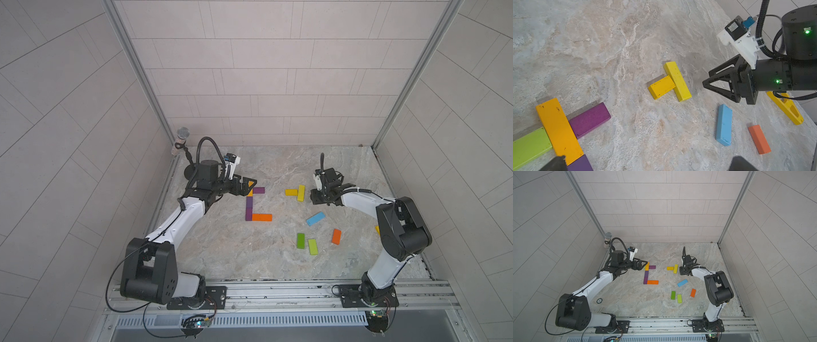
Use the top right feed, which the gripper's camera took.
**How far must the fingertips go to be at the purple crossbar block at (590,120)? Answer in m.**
0.191 m

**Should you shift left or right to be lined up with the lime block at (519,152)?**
left

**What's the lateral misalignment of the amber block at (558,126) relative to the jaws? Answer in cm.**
12.6 cm to the left

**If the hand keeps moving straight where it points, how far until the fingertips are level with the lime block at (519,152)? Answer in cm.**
7.9 cm

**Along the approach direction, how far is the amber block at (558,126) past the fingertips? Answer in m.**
0.114 m

